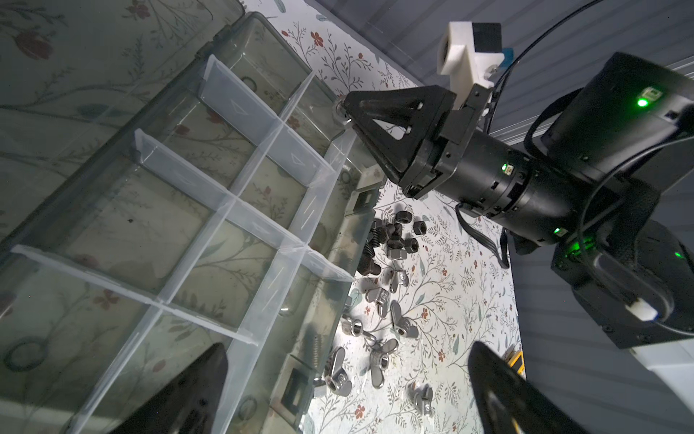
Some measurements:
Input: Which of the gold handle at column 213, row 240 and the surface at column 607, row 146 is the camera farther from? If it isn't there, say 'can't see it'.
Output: can't see it
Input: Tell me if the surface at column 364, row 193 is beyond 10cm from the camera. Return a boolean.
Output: True
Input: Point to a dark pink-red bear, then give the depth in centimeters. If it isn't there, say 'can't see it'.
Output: can't see it
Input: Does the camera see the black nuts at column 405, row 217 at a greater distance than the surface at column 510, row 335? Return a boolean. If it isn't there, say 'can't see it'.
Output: False
